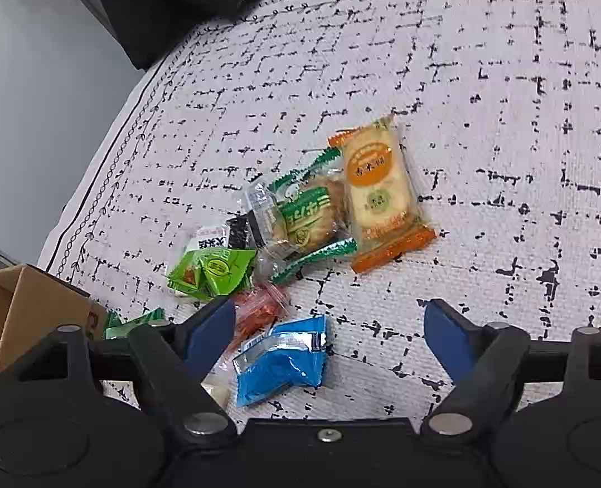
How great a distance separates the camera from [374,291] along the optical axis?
21.7 cm

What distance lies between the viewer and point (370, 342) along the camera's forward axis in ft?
0.673

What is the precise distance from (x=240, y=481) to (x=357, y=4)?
1.387 ft

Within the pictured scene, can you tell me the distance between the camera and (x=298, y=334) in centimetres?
21.2

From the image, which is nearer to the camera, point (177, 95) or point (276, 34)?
point (276, 34)

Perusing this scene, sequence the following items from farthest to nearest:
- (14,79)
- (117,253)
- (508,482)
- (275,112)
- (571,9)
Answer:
(14,79)
(117,253)
(275,112)
(571,9)
(508,482)

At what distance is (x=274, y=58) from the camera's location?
386 millimetres

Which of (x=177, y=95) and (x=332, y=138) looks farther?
(x=177, y=95)

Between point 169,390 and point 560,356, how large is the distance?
0.079 m

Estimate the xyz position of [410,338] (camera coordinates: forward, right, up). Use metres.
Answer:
(0.195, 0.053, -0.047)

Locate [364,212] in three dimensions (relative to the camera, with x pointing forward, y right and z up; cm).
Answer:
(21.9, 3.4, 1.7)

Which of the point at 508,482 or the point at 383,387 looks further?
the point at 383,387

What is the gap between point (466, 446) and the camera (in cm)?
5.4

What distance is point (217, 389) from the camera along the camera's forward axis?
0.239 metres

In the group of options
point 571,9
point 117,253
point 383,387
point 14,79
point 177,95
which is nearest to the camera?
point 383,387

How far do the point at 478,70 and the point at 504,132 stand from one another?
2.40 inches

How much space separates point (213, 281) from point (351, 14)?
11.57 inches

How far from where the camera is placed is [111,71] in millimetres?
1365

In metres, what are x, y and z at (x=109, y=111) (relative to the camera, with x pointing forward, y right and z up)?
(1.390, -0.726, 0.480)

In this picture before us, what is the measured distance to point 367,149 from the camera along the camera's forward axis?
0.782ft

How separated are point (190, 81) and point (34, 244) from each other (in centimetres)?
110.7

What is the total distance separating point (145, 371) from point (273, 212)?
0.574 ft

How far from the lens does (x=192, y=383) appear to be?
0.072m
